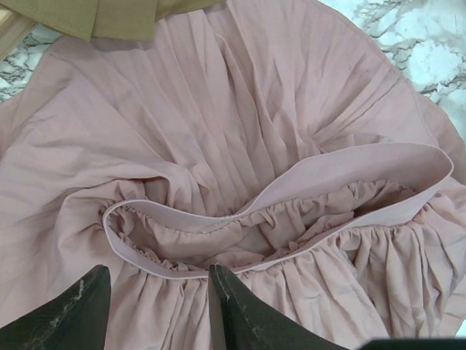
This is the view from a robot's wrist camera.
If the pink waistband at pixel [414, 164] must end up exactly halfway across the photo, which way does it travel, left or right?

Left.

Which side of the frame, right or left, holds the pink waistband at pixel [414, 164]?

Right.

